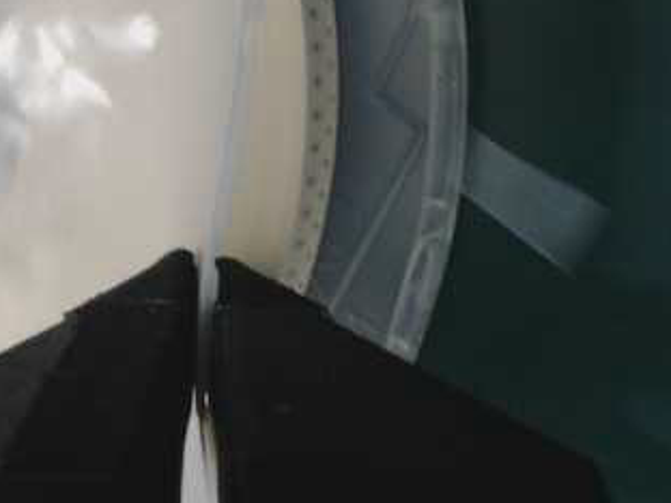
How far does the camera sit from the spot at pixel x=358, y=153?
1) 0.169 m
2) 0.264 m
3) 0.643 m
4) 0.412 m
1
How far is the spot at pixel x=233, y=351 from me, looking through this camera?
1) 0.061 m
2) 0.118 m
2
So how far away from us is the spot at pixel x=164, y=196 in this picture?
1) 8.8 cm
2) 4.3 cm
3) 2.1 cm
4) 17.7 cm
4
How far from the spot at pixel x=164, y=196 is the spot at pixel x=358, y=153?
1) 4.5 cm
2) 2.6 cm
2
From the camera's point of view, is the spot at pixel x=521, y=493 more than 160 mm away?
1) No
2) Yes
1
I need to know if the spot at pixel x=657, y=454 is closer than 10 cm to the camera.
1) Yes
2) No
2
